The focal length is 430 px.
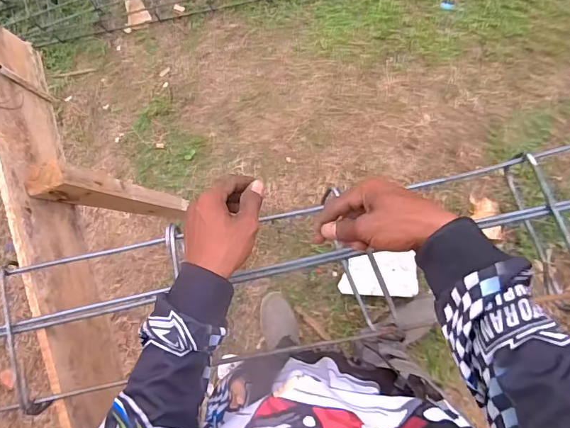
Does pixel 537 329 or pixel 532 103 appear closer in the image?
pixel 537 329

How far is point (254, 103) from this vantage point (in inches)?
53.58

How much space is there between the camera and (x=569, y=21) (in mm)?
1384

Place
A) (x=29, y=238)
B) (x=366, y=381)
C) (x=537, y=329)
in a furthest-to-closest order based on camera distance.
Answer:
(x=29, y=238)
(x=366, y=381)
(x=537, y=329)

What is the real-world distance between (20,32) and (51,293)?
1203mm

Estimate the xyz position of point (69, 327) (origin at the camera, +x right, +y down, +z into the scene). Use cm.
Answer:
(-29.5, 15.4, 54.6)

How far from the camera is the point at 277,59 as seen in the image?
1372 millimetres

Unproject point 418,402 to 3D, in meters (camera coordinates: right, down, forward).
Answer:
(0.106, 0.155, 0.376)

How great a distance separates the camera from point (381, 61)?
138.7 centimetres

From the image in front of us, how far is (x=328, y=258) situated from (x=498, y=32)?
1192 millimetres

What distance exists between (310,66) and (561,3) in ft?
2.404

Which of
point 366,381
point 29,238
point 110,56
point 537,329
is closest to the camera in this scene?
point 537,329

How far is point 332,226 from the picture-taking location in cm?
45.2

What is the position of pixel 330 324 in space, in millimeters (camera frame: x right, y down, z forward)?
(122, 323, 1289)

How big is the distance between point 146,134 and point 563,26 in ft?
4.202

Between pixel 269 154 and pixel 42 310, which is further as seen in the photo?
pixel 269 154

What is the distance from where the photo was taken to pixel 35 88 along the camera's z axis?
65.6 centimetres

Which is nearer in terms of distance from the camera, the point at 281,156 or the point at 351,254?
the point at 351,254

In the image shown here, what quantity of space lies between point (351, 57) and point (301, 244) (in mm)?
609

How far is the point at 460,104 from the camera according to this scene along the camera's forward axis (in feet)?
4.495

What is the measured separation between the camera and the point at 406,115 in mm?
1365

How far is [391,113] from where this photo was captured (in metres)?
1.365

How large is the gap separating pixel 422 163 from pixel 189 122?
28.68 inches
